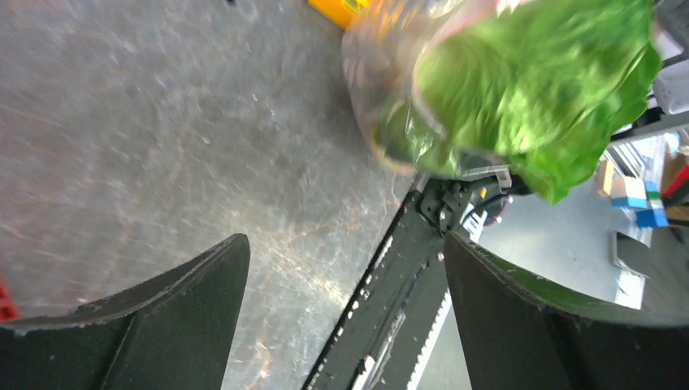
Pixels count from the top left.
In the direction the gripper is pointing, how far off is the lettuce at (529, 90)? Roughly is fine. Use a full sentence.
=> The forward offset of the lettuce at (529, 90) from the gripper's fingertips along the approach axis is 4 inches.
What lateral correction lines the TCP up with the lettuce at (529, 90)? Roughly is fine. Use a full sentence.
=> The left-right offset of the lettuce at (529, 90) with respect to the end effector is 4 inches to the right.
